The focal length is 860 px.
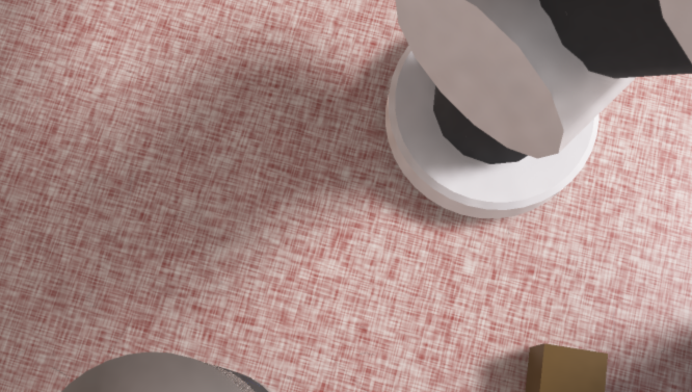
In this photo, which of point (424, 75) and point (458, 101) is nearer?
point (458, 101)

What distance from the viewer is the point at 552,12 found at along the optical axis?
34.1 centimetres

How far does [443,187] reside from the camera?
1.773 feet

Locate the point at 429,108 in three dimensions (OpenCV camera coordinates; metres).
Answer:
(0.053, -0.056, 0.551)

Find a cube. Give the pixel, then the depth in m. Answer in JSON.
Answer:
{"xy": [565, 381], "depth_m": 0.511}

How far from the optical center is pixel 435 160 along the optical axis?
54.4 cm

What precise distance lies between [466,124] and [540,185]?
75 millimetres

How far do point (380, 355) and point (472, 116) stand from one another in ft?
0.610

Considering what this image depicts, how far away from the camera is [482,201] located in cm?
53.9

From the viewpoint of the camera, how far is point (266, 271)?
560mm

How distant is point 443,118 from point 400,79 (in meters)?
0.044

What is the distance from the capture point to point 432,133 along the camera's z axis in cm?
54.8

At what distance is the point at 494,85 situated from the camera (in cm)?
38.7

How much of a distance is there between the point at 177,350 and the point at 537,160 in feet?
0.843

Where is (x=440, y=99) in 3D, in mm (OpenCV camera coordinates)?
(57, -59, 524)

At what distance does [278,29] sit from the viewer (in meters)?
0.599
